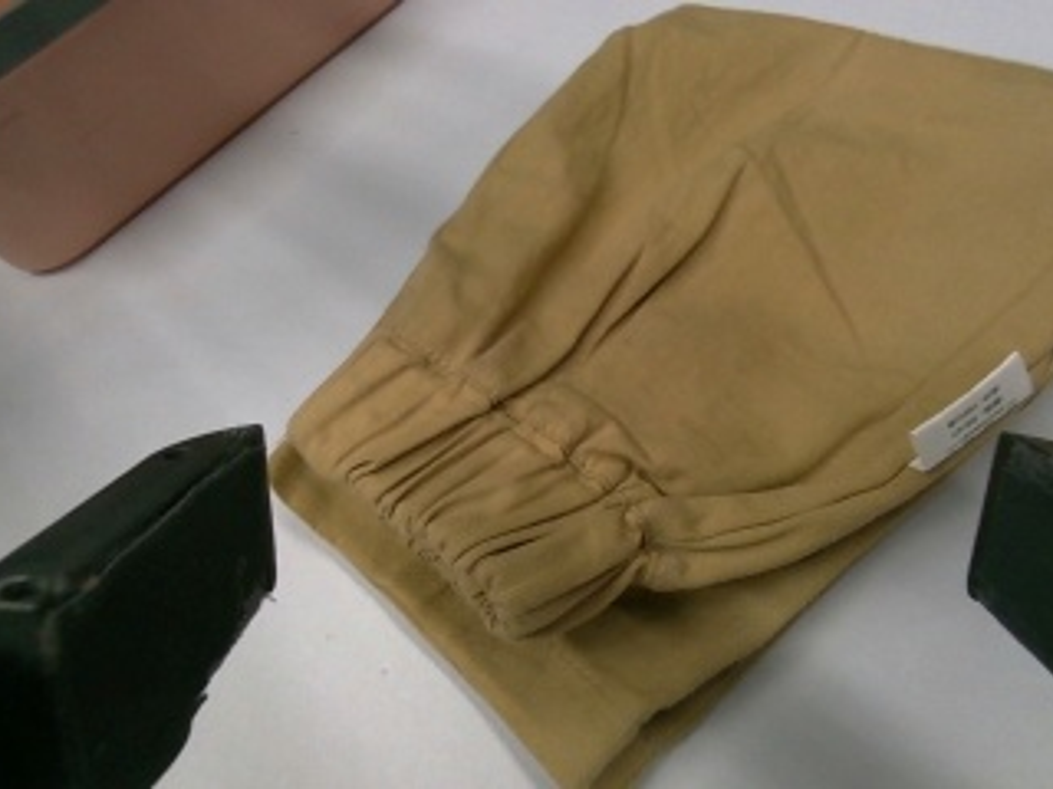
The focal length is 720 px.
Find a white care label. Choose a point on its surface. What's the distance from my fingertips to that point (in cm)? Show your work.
Where the fingertips would meet: pixel (605, 435), depth: about 11.2 cm
White care label: pixel (942, 435), depth: about 13.4 cm
Ahead = object depth - fingertip depth = 13.4 - 11.2 = 2.2 cm
Right of the fingertips: about 6.6 cm
Down from the fingertips: about 0.1 cm
Distance = sqrt(ahead^2 + right^2 + down^2) = sqrt(2.2^2 + 6.6^2 + 0.1^2) = 7.0 cm
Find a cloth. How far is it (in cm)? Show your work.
Position in the image: (807, 212)
Edge pixels: (408, 616), (985, 59)
Size in the image = sqrt((985 - 408)^2 + (616 - 59)^2) = 802 px
True size: about 21.7 cm
Depth = focal length * true size / size in the image = 720 * 21.7 / 802 = 19.5 cm
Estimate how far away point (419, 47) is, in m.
0.342
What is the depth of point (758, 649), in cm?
15.5
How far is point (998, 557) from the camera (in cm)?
7.8
